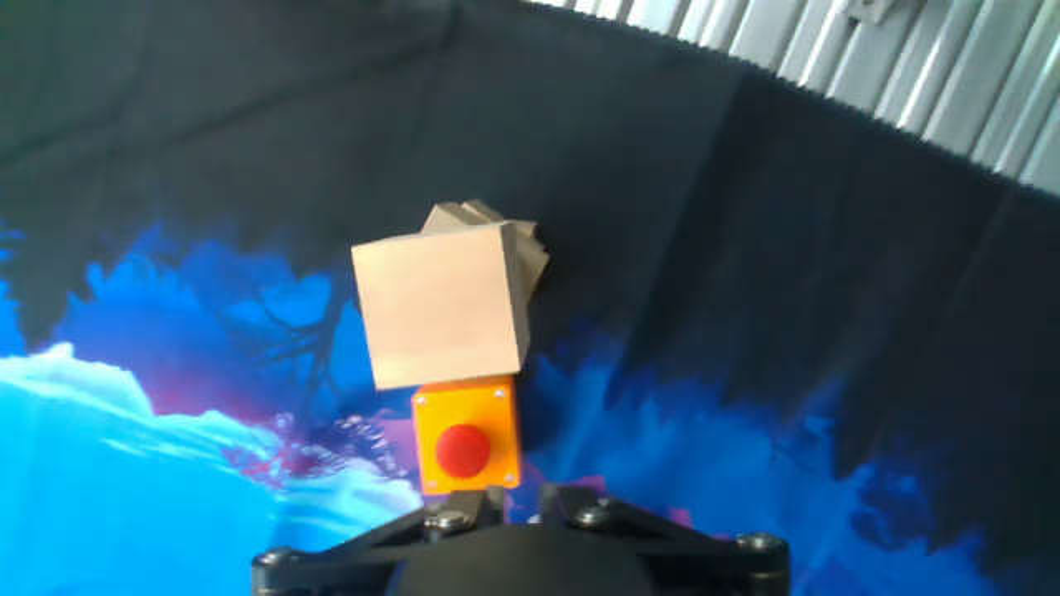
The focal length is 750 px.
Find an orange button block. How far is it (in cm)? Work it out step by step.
Position in the image: (469, 449)
Endpoints: (418, 441), (517, 430)
Span in pixels = sqrt((517 - 418)^2 + (441 - 430)^2) = 100 px
Real span ≈ 7.4 cm
Distance = focal length * real span / span in pixels = 750 * 7.4 / 100 = 55.5 cm
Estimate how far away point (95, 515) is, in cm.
65.0
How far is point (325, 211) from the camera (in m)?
0.594
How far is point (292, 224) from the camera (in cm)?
59.8
